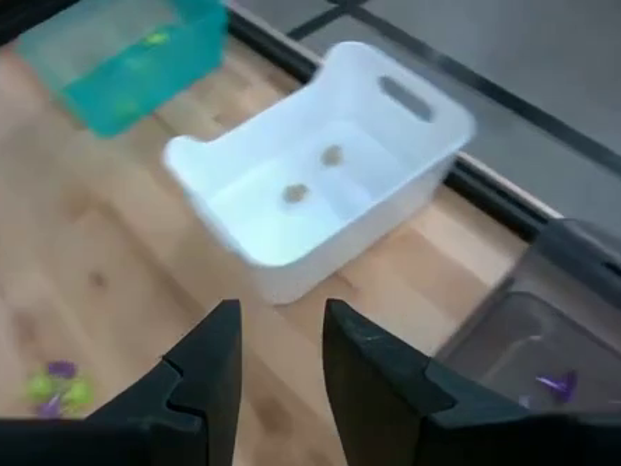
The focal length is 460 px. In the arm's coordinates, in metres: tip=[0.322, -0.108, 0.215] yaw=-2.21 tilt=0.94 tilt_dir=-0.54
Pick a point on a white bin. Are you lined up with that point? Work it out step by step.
White bin: at (301, 186)
Going straight down, the gripper lands at: (310, 459)
Gap right in the picture ≈ 0.008 m
Gap up in the picture ≈ 0.209 m
Picture right, in the arm's axes = (cos(yaw), sin(yaw)) = (cos(-2.21), sin(-2.21)) = (-0.597, -0.803)
Picture up, in the arm's axes = (-sin(yaw), cos(yaw)) = (0.803, -0.597)
Move = gap right × picture right + gap up × picture up = 0.008 × (-0.597, -0.803) + 0.209 × (0.803, -0.597) = (0.163, -0.131) m
Target = tip + move = (0.322, -0.108) + (0.163, -0.131) = (0.485, -0.239) m
Distance to move = √(0.163² + (-0.131)²) = 0.209 m
Lined up (within 0.02 m)? 0.209 ≥ 0.02, so no
